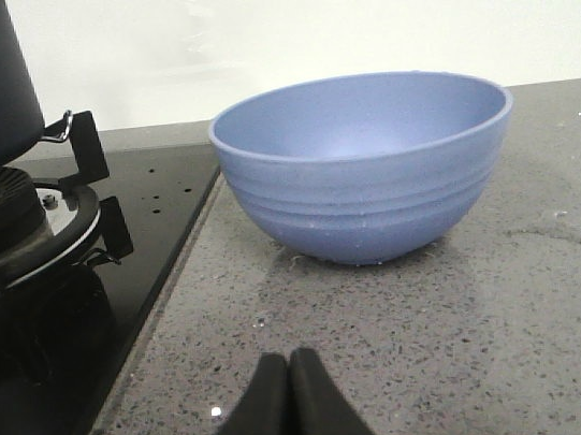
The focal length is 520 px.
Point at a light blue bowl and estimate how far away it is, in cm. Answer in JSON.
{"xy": [363, 161], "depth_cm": 20.4}
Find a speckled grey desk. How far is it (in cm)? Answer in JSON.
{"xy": [480, 356], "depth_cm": 20.8}
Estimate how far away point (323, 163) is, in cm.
20.7
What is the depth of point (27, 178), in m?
0.334
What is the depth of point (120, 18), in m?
0.528
